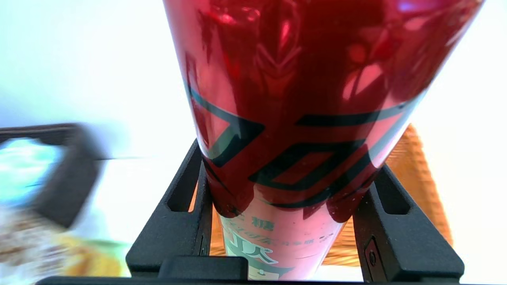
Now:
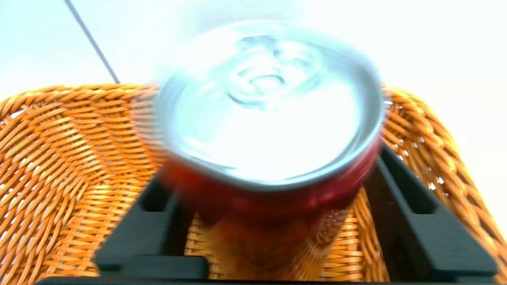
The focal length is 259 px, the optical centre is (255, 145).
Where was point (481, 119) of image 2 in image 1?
[463, 129]
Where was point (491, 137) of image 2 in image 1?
[473, 139]
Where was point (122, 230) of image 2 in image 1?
on the gripper
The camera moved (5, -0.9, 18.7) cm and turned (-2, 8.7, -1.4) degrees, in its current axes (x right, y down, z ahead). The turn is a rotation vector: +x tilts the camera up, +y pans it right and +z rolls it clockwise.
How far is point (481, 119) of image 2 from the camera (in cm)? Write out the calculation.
In image 1: (463, 129)
Lens distortion: small
Without the rotation = (463, 129) rotated by (2, -8.7, 1.4) degrees = (406, 126)
Disparity in x = 406 - 481 = -75 px
Pixels from centre = 406 - 255 = 151 px
Depth = (focal length * move right - pixels from centre * move ahead) / disparity = (259 * 5 - 151 * 18.7) / (-75) = (1295 - 2823.7) / (-75) = -1528.7 / (-75) = 20.4 cm
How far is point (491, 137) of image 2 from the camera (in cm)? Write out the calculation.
In image 1: (473, 139)
Lens distortion: small
Without the rotation = (473, 139) rotated by (2, -8.7, 1.4) degrees = (413, 135)
Disparity in x = 413 - 491 = -78 px
Pixels from centre = 413 - 255 = 158 px
Depth = (focal length * move right - pixels from centre * move ahead) / disparity = (259 * 5 - 158 * 18.7) / (-78) = (1295 - 2954.6) / (-78) = -1659.6 / (-78) = 21.3 cm
